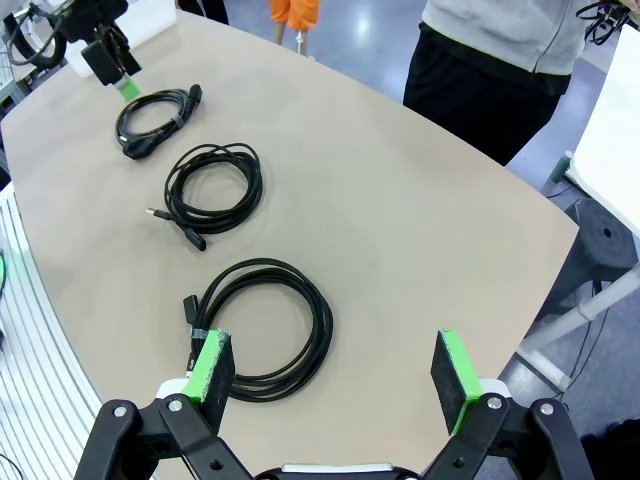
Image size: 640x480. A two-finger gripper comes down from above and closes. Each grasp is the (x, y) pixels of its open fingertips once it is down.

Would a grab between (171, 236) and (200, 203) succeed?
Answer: Yes

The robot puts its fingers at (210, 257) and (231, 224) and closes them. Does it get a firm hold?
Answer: No

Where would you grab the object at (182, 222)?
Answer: [[146, 225], [191, 200]]

